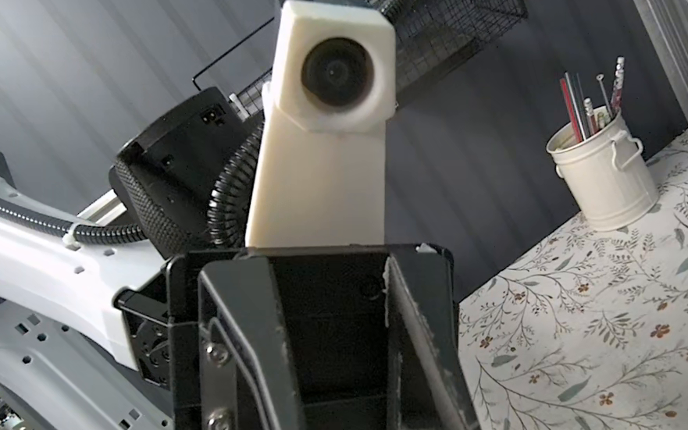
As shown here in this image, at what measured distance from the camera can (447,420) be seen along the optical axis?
0.403 feet

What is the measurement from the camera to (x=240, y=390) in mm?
160

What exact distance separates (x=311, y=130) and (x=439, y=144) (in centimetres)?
58.9

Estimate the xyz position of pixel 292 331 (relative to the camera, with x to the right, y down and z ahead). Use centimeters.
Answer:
(-1.6, 3.7, 18.0)

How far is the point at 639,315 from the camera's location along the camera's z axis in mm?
463

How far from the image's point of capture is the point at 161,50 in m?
0.710

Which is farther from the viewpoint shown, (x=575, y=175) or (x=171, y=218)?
(x=575, y=175)

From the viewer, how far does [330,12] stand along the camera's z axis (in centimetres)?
16.0

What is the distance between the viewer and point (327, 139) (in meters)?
0.186

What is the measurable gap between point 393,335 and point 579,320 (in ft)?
1.365

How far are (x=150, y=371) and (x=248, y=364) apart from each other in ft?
0.670

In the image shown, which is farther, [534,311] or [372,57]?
[534,311]

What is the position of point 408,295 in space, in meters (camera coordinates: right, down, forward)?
(0.020, 0.023, 0.159)

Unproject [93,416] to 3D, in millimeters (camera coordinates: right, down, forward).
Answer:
(-198, 154, 450)

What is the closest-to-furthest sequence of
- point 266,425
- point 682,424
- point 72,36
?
point 266,425
point 682,424
point 72,36

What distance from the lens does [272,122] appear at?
0.602 ft

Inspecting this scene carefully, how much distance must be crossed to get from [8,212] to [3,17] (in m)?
0.413

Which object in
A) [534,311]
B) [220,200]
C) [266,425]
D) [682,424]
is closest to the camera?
[266,425]

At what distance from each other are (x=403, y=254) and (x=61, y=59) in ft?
2.186

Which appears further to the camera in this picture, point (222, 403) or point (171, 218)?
point (171, 218)

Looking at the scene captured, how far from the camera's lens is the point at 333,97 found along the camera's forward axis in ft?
0.564

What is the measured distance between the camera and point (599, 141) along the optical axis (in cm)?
57.3

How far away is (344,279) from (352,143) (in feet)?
0.149
